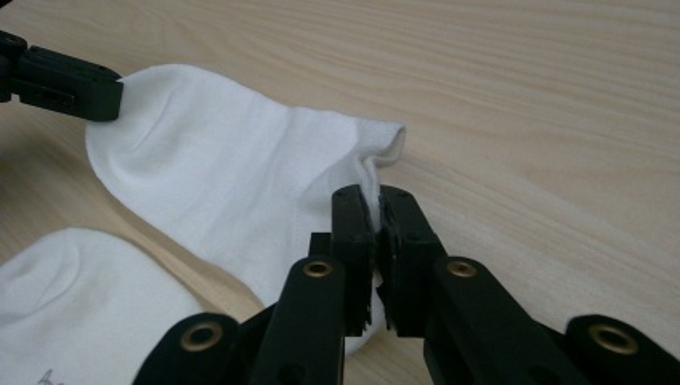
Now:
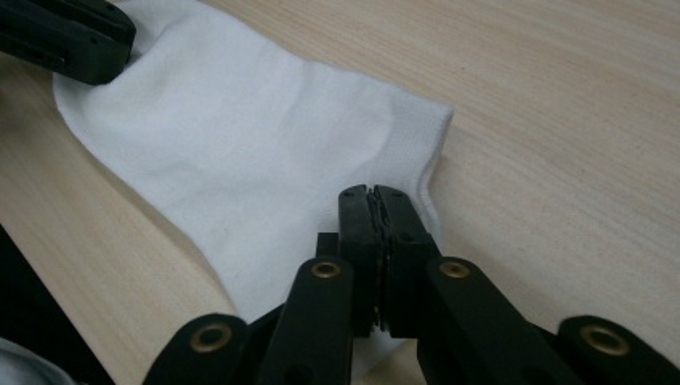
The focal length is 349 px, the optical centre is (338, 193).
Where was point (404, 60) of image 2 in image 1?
hidden
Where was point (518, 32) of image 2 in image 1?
hidden
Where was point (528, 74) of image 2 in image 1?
hidden
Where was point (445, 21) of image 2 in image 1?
hidden
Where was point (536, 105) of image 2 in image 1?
hidden
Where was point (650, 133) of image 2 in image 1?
hidden
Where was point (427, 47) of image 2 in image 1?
hidden
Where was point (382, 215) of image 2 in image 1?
on the gripper
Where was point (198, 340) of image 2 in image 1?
on the gripper
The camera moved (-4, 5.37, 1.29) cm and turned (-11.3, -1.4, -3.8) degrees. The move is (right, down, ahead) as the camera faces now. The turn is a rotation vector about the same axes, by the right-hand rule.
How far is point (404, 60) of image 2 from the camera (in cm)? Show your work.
In image 1: hidden, so can't triangulate
Depth by eye ≈ 13.9 cm
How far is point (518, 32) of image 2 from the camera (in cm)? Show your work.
In image 1: hidden, so can't triangulate
Depth by eye ≈ 13.4 cm
